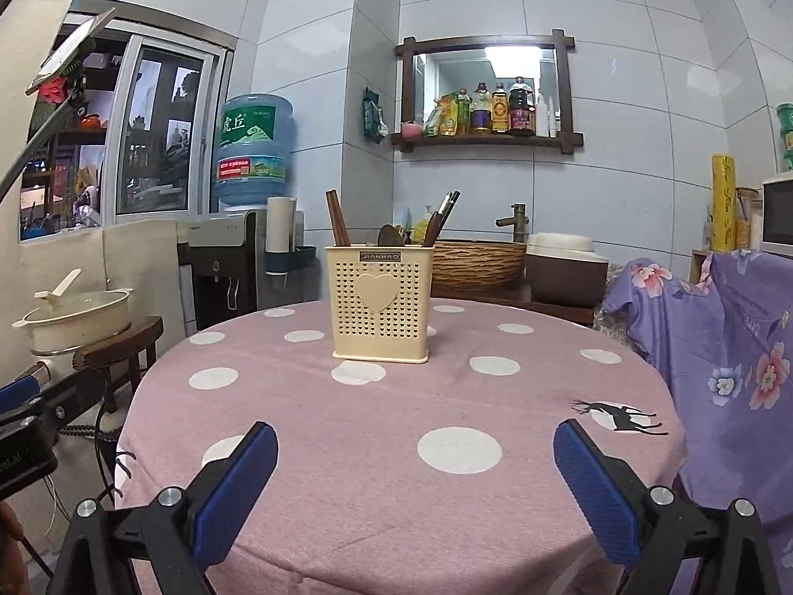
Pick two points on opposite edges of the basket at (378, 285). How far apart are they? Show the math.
Actual span ~ 13.0 cm
Opposite edges: (330, 300), (428, 305)
Apparent span = sqrt((428 - 330)**2 + (305 - 300)**2) = 98 px
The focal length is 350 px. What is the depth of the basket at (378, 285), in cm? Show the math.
Depth = focal length * actual span / apparent span = 350 * 13.0 / 98 = 46.4 cm
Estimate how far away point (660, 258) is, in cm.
108.8
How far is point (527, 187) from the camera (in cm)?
121.7
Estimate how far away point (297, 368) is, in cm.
43.5
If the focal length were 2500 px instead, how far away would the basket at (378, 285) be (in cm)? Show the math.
Depth = focal length * actual span / apparent span = 2500 * 13.0 / 98 = 331.6 cm
